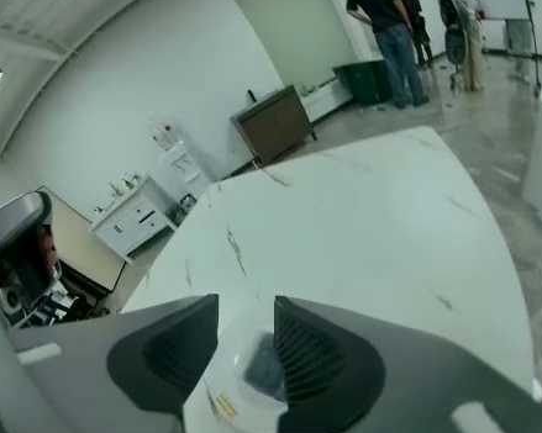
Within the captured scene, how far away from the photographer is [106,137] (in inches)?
74.34

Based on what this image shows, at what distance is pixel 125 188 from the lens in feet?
6.990

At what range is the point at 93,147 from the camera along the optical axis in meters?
1.861

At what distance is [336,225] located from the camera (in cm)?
31.6

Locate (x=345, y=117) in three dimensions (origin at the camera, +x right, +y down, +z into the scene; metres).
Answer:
(1.182, -1.516, 2.617)

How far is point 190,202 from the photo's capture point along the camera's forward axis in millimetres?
2576

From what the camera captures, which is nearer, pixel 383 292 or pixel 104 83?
pixel 383 292

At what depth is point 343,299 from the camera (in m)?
0.227

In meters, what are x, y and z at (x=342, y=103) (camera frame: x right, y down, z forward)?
(1.264, -1.915, 2.806)

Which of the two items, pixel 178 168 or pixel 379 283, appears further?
pixel 178 168

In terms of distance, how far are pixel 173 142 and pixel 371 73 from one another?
2.862 m

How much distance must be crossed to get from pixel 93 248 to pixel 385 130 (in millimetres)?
4469

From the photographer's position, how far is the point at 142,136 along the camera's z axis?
81.94 inches

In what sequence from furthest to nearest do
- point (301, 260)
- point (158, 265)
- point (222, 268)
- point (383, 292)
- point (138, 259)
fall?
point (138, 259), point (158, 265), point (222, 268), point (301, 260), point (383, 292)

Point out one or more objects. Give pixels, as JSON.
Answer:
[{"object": "plate", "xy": [226, 402]}]

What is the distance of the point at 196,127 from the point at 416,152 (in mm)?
2614

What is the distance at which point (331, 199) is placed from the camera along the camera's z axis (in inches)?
14.30

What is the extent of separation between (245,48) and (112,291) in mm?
4090
